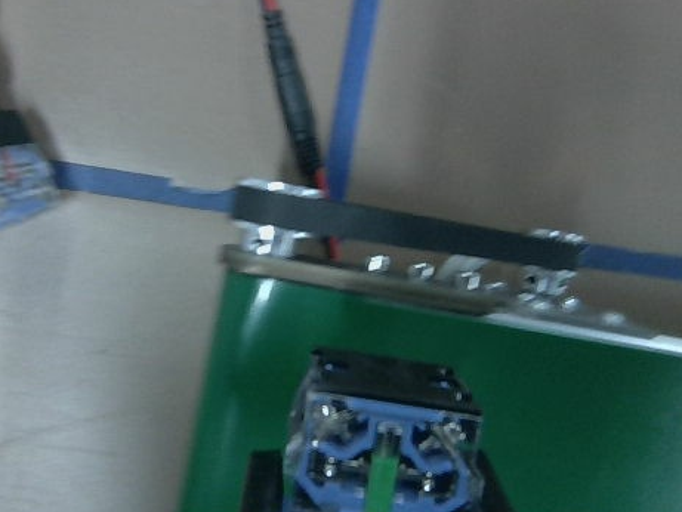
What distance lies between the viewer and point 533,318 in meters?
0.212

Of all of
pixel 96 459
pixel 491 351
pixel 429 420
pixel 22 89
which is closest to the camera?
pixel 429 420

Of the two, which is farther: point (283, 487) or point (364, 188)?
point (364, 188)

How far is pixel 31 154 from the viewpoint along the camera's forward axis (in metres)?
0.230

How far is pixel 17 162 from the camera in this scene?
228 millimetres

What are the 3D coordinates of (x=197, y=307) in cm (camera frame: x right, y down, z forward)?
(-5.6, 2.0, 26.5)

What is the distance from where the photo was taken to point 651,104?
10.98 inches

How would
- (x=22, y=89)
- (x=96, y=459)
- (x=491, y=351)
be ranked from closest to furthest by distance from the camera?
(x=491, y=351), (x=22, y=89), (x=96, y=459)

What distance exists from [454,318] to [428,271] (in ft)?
0.055

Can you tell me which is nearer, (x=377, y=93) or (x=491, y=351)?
(x=491, y=351)

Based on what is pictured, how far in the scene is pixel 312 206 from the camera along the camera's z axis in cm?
20.4

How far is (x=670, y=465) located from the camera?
22.3 cm

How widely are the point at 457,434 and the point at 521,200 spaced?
160 mm

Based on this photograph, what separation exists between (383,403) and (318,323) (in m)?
0.073

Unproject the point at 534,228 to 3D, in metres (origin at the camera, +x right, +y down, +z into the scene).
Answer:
(0.078, -0.011, 0.279)

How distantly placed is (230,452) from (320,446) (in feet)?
0.292

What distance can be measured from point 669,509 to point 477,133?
146 mm

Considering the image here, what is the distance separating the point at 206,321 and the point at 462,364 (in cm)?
10.7

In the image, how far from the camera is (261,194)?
211 millimetres

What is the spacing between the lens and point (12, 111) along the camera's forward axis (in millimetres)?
226

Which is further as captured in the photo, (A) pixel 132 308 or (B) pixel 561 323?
(A) pixel 132 308

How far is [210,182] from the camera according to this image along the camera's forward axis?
259 mm

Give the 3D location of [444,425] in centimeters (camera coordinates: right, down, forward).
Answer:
(2.0, 3.3, 13.5)
